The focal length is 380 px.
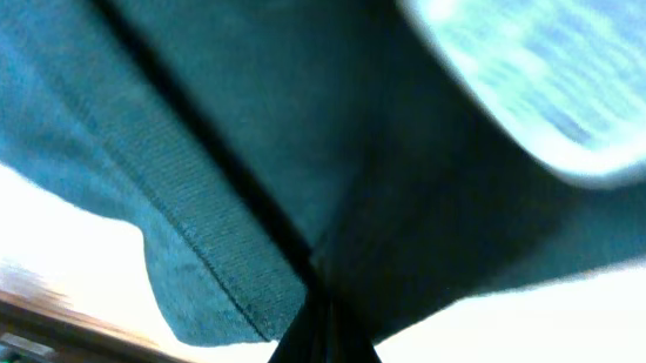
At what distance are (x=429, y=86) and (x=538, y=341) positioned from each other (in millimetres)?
101

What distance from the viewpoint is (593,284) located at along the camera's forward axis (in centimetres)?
11.0

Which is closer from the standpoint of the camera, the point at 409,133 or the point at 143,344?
the point at 409,133

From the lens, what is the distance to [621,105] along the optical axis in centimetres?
8.1

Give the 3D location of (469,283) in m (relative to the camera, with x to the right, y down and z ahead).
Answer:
(0.048, 0.034, 0.126)

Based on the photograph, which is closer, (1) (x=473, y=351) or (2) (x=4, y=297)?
(1) (x=473, y=351)

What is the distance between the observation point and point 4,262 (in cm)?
25.0

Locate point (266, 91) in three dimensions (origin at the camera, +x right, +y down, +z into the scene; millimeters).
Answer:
(-16, -25, 107)

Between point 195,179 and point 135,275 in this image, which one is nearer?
point 195,179

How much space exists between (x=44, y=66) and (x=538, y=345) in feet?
0.644

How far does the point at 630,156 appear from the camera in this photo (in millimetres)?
86

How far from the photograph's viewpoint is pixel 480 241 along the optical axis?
4.54 inches

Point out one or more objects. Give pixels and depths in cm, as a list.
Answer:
- teal-looking cloth [222,148]: 12.4 cm

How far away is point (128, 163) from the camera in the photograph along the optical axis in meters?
0.138

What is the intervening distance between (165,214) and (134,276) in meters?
0.076

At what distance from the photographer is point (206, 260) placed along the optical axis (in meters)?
0.148

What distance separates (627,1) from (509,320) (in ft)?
0.332

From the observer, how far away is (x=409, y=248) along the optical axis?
4.83 inches
